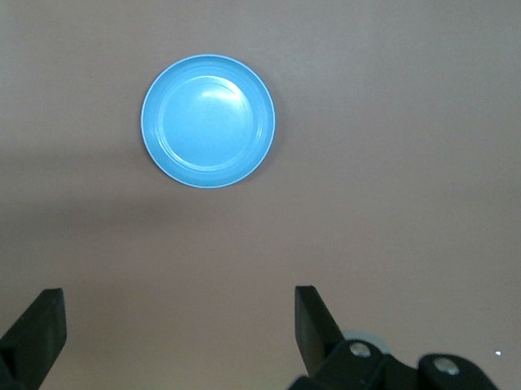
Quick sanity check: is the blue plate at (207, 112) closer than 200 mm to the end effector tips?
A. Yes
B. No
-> B
